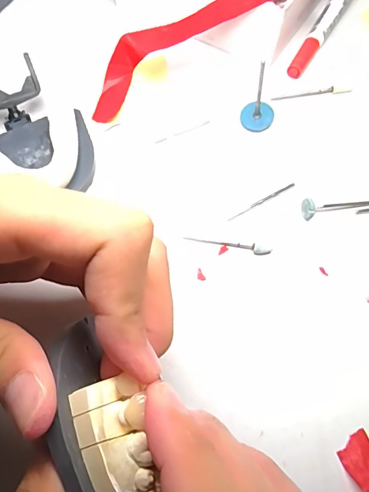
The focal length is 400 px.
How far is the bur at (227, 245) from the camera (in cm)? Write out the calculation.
Edge pixels: (188, 236), (270, 254)
Physical span ≈ 4.4 cm
Span in the image = √((270 - 188)² + (254 - 236)²) = 84 px
Depth = focal length × physical span / span in the image = 400 × 4.4 / 84 = 21.0 cm
